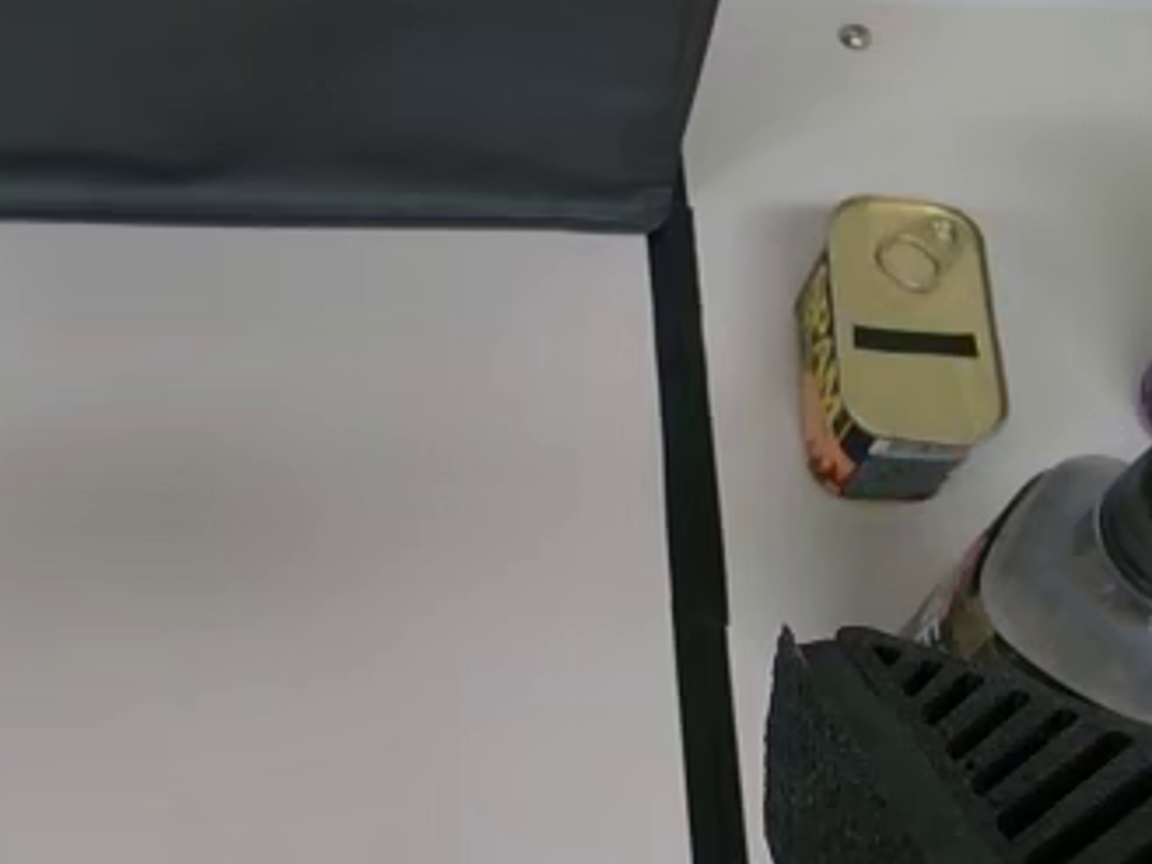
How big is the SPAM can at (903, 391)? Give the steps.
True size ≈ 10.7 cm
Opposite edges: (896, 199), (908, 496)
Apparent size = √((908 - 896)² + (496 - 199)²) = 297 px
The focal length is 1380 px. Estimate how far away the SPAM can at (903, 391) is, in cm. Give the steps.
Depth = focal length · true size / apparent size = 1380 · 10.7 / 297 = 49.7 cm
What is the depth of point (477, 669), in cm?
46.2
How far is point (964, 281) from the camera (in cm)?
47.8
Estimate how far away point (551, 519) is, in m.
0.49
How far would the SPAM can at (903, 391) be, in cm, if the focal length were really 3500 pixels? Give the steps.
Depth = focal length · true size / apparent size = 3500 · 10.7 / 297 = 126.1 cm
